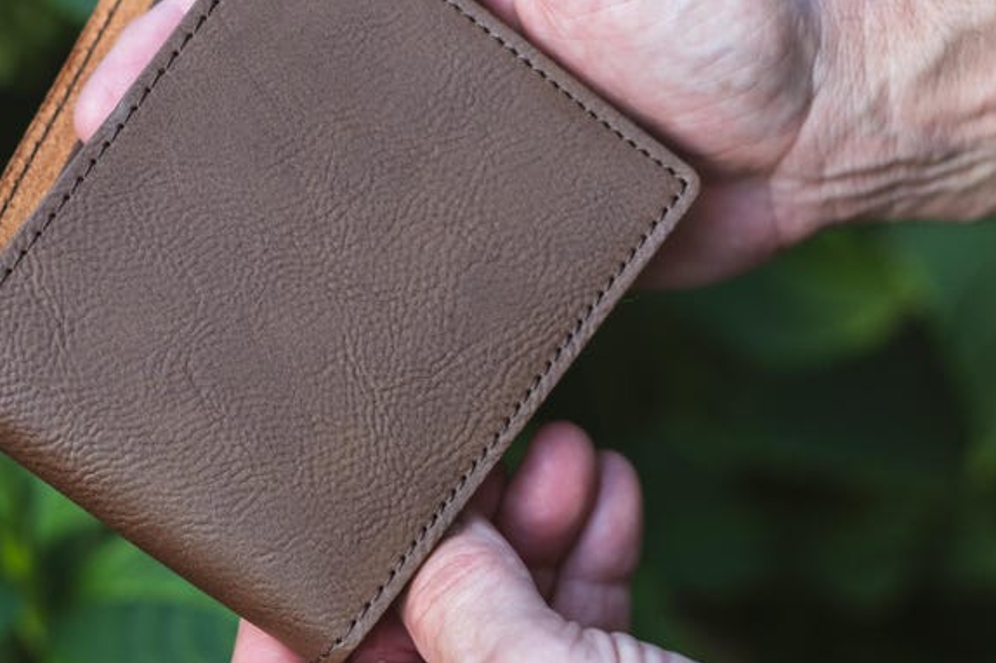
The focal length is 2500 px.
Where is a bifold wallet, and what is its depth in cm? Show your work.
Position in the image: (297, 268)
Edge pixels: (82, 504), (512, 32)
Size in the image = sqrt((512 - 82)^2 + (504 - 32)^2) = 639 px
Actual size: about 11.2 cm
Depth = focal length * actual size / size in the image = 2500 * 11.2 / 639 = 43.8 cm
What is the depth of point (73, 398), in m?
0.432
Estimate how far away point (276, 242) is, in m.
0.436
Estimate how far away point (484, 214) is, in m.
0.441
